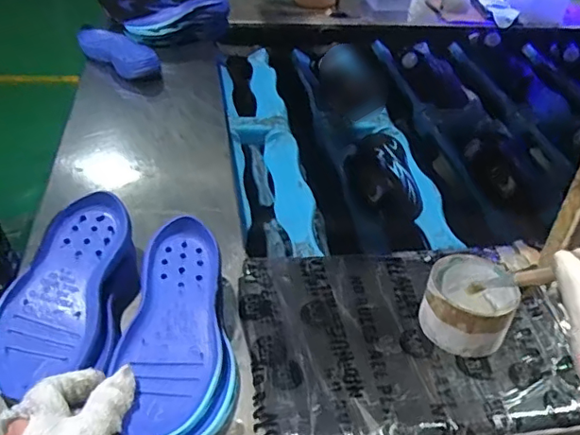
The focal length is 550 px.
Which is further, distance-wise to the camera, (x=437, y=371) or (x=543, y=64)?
(x=543, y=64)

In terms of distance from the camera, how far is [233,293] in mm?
569

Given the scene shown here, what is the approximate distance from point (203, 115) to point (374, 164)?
0.274 m

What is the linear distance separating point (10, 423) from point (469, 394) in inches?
14.32

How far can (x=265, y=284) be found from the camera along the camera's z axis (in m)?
0.569

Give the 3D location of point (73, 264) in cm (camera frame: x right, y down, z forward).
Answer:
(-20.1, 4.3, 51.0)

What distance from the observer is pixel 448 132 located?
96.8cm

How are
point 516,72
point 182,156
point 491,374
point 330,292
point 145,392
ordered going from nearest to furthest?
1. point 145,392
2. point 491,374
3. point 330,292
4. point 182,156
5. point 516,72

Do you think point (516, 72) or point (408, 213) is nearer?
point (408, 213)

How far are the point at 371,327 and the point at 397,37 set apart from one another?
94.3 cm

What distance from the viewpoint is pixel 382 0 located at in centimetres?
132.2

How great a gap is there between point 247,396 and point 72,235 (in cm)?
22.6

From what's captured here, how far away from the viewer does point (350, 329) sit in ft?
1.745

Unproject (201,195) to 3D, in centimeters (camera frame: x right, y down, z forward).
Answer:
(-10.9, -2.7, 67.9)

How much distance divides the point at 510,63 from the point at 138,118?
2.683 ft

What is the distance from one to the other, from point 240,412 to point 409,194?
44.4 cm

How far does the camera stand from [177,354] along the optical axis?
46.1cm

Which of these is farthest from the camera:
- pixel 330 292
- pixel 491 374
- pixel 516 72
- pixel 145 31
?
pixel 516 72

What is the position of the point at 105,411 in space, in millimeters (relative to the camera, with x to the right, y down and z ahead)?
(-129, 136, 384)

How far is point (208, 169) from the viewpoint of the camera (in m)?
0.736

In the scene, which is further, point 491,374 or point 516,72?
point 516,72

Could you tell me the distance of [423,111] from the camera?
1.024m

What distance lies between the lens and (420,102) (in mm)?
1035
